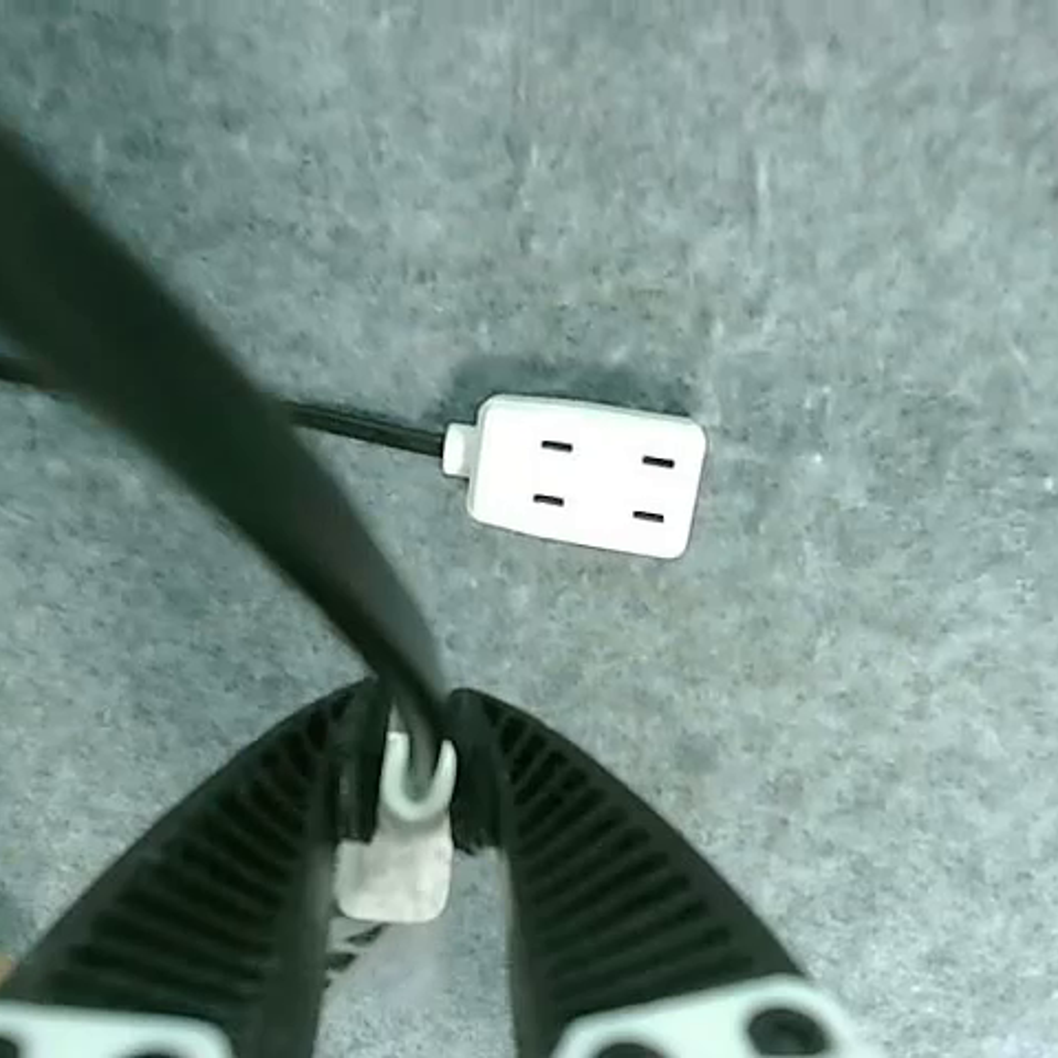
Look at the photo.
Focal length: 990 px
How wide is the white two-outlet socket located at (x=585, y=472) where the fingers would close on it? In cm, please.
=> 3.0
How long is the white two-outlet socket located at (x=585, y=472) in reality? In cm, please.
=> 5.7
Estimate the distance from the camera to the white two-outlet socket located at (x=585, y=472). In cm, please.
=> 21.2
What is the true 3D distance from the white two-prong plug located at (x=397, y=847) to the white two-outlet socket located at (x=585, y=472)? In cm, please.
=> 11.0
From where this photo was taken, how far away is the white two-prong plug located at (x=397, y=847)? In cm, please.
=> 11.9
